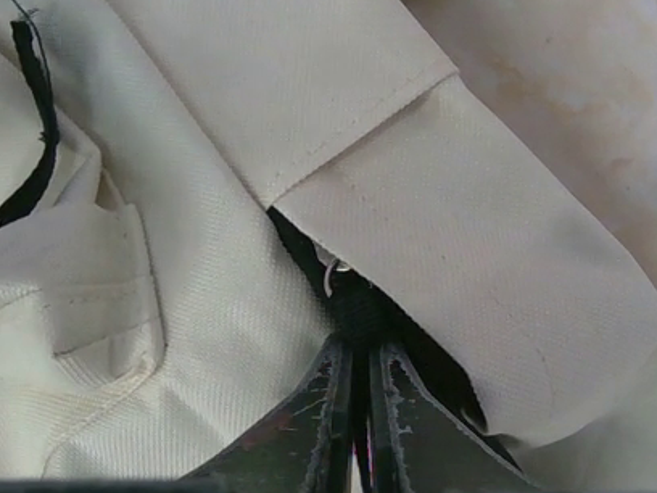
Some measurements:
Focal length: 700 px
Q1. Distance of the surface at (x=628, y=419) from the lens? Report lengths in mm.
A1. It's roughly 159 mm from the lens.

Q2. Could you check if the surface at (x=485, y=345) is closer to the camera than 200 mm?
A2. Yes.

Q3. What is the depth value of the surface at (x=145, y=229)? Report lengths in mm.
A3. Approximately 157 mm.

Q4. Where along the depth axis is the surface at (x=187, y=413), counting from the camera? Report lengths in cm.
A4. Its depth is about 15.4 cm.

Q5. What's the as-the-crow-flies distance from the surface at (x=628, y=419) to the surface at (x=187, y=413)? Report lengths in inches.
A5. ~4.0 in

